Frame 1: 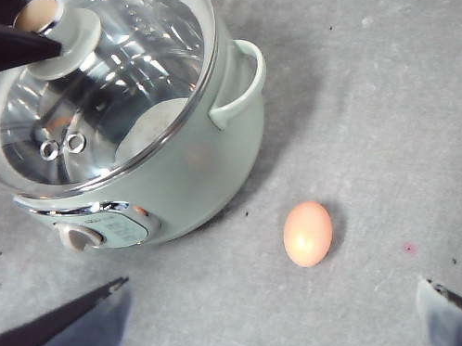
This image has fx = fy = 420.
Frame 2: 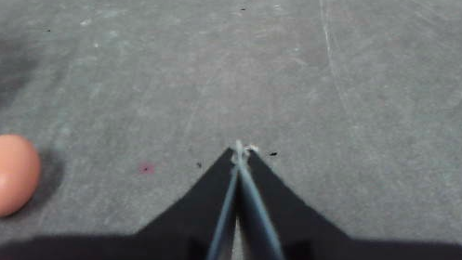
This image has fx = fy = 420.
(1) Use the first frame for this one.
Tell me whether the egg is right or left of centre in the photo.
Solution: Right.
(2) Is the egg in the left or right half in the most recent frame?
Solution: Left.
